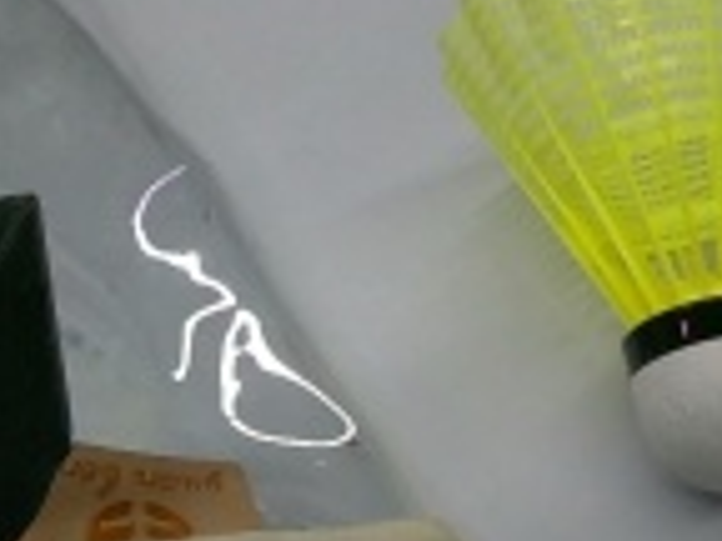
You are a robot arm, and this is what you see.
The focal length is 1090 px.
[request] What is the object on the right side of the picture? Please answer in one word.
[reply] Shuttlecock
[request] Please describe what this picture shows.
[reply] The picture shows a yellow shuttlecock with a white tip on a pale surface, alongside a thin, curving white line on a grey area, a dark object at the left edge and a brown piece with an orange design at the bottom left.
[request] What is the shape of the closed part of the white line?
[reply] The closed part of the white line is an irregular loop, roughly like a teardrop.
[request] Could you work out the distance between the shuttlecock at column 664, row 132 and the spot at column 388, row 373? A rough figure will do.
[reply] 6 cm
